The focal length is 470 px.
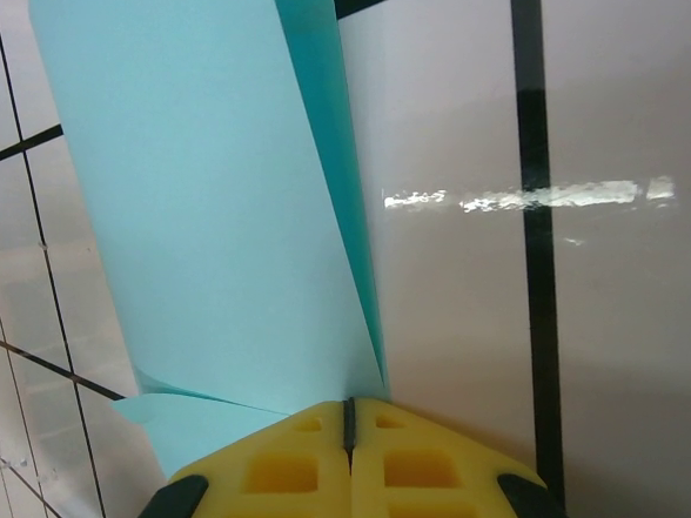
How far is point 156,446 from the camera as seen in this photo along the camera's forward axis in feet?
0.52

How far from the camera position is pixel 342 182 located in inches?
3.32

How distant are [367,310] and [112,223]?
10.0cm

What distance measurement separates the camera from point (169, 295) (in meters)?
0.13

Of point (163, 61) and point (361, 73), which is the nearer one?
point (361, 73)

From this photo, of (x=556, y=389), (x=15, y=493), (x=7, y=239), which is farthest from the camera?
(x=15, y=493)

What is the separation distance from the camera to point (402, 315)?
0.274 feet

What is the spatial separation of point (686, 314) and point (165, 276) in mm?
119

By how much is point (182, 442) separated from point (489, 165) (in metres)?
0.13

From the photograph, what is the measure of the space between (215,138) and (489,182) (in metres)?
0.06

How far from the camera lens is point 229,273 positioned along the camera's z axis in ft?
0.36

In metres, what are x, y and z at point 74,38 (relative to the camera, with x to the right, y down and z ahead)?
(-0.081, -0.066, 0.135)

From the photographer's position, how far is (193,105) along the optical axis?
0.343 feet

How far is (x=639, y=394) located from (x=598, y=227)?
0.02 m

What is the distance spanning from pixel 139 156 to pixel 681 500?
0.13 meters

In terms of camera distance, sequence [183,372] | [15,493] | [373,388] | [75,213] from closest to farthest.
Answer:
[373,388] < [183,372] < [75,213] < [15,493]

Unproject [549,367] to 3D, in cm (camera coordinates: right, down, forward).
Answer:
(3.0, 1.6, 6.9)

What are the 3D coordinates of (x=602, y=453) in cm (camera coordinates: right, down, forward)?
(3.7, 2.8, 6.6)

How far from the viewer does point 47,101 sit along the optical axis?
0.531ft

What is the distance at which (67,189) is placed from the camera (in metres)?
0.17

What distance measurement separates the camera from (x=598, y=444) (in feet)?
0.22

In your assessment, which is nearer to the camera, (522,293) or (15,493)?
(522,293)

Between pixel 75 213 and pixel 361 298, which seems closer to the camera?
pixel 361 298
